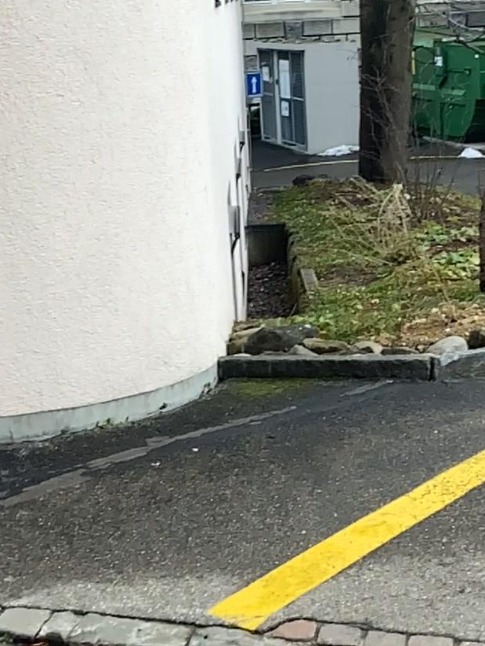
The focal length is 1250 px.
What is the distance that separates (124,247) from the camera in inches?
189

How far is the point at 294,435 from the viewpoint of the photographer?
4.59 m

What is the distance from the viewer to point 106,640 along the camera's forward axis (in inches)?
126

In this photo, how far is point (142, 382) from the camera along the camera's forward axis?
4.95 m

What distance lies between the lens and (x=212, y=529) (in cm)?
381

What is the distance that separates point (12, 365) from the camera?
4590 millimetres

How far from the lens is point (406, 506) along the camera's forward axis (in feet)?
12.9

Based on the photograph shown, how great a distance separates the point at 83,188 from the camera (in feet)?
15.2
